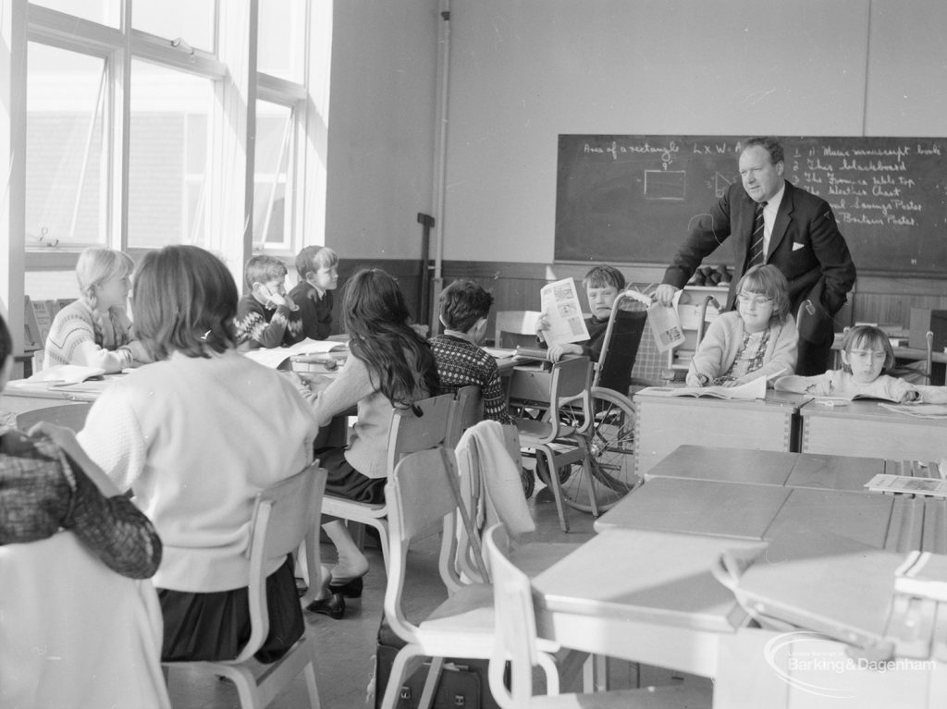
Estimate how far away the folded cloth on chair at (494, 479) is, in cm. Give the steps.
Edges: (485, 420), (515, 537)
Real span ≈ 27.7 cm
Apparent span = √((515 - 485)² + (537 - 420)²) = 121 px
Focal length ≈ 1130 px
Depth = focal length × real span / apparent span = 1130 × 27.7 / 121 = 258.7 cm
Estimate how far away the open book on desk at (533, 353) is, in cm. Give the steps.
Edges: (515, 352), (547, 356)
Real span ≈ 16.1 cm
Apparent span = √((547 - 515)² + (356 - 352)²) = 32 px
Depth = focal length × real span / apparent span = 1130 × 16.1 / 32 = 568.5 cm
